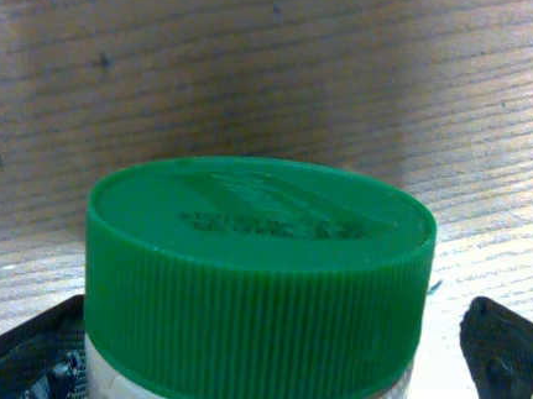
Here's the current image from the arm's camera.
State the up/down offset of the green ribbed cap seen at 261,256 from the gripper's pointing line in the gripper's frame.
up 0.032 m
